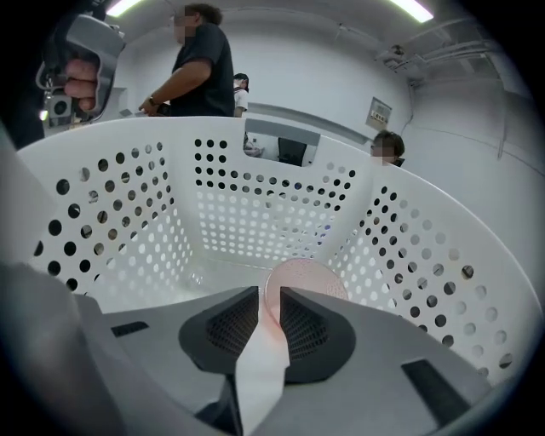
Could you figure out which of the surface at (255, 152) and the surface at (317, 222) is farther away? surface at (255, 152)
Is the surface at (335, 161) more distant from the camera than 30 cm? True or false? False.
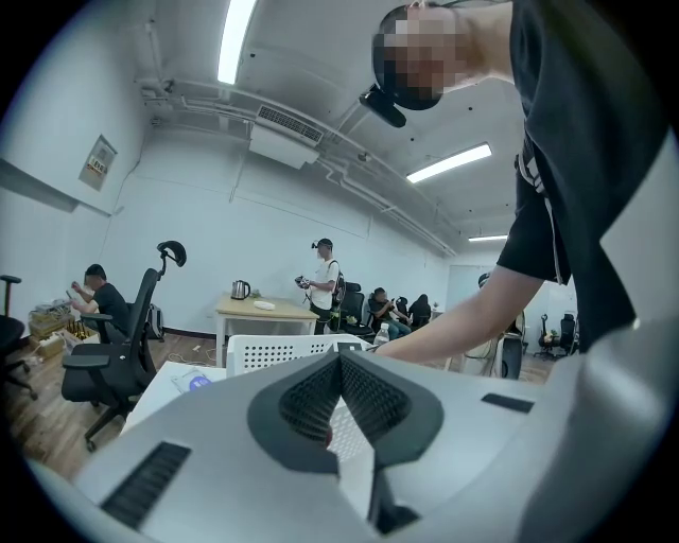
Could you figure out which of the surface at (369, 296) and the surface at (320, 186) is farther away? surface at (369, 296)
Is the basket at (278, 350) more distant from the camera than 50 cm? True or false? False.
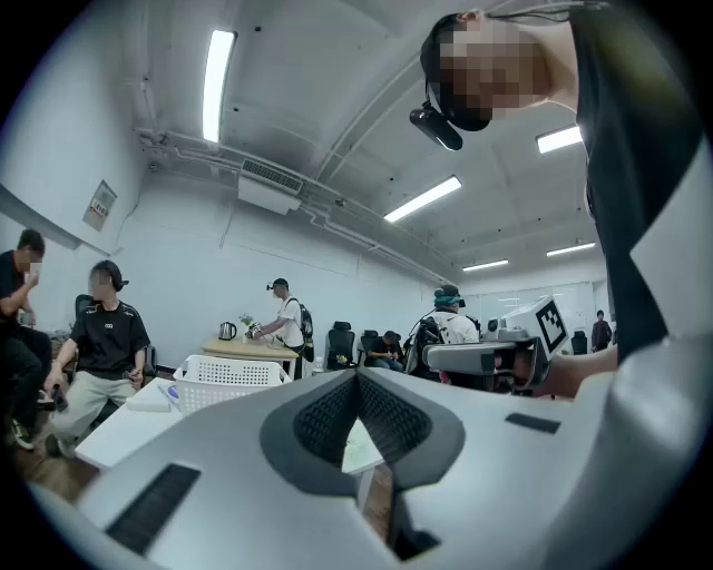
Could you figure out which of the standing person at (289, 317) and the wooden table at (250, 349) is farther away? standing person
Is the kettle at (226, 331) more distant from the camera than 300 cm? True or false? False.
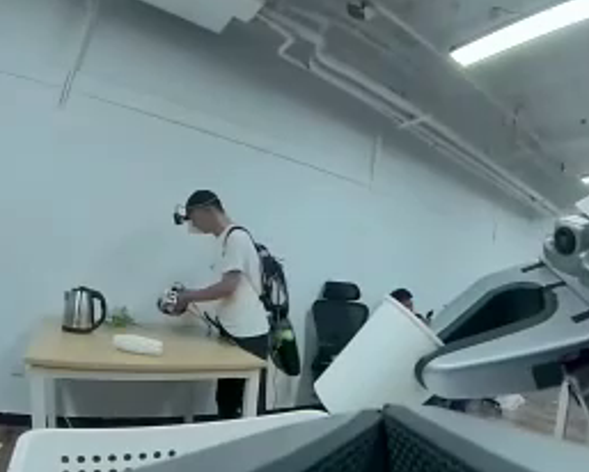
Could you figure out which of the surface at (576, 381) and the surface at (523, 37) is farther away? surface at (523, 37)
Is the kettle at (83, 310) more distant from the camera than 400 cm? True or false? False.
